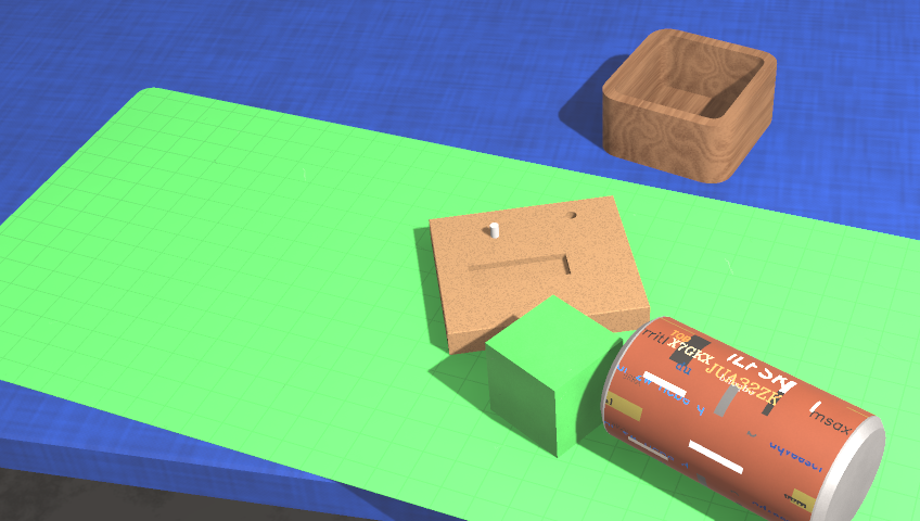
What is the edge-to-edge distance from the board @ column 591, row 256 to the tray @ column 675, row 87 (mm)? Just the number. 55
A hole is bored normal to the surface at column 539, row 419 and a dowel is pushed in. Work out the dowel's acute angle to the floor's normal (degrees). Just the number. 90
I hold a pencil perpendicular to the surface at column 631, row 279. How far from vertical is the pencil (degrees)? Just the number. 0
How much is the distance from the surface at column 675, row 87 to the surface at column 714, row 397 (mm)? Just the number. 349
